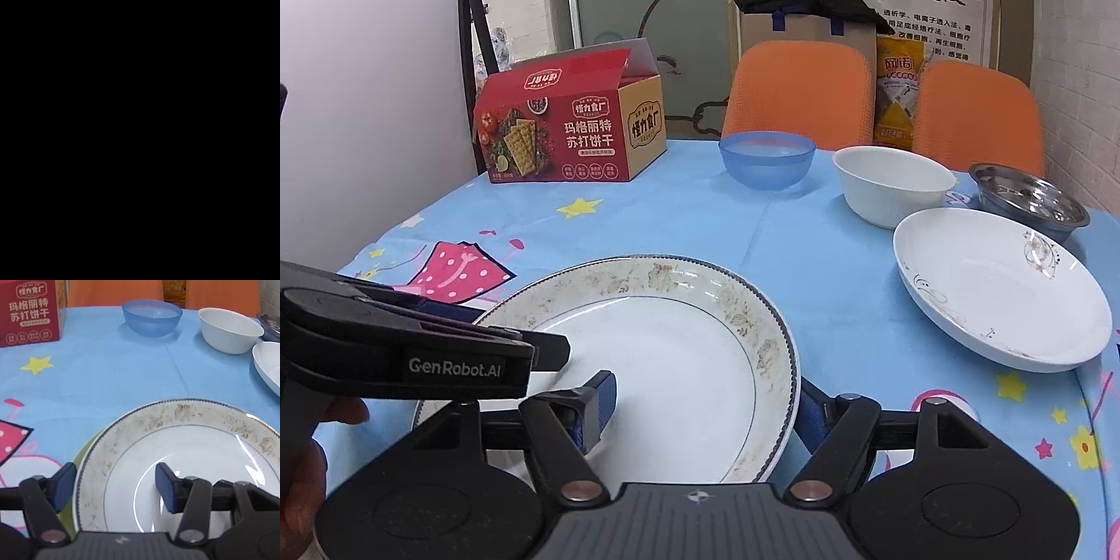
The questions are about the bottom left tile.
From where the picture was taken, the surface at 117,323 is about 0.392 meters away.
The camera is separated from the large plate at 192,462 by 0.178 meters.
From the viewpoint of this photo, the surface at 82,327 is 0.377 meters away.
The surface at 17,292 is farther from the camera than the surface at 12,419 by 0.052 meters.
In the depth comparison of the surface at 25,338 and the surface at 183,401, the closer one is the surface at 183,401.
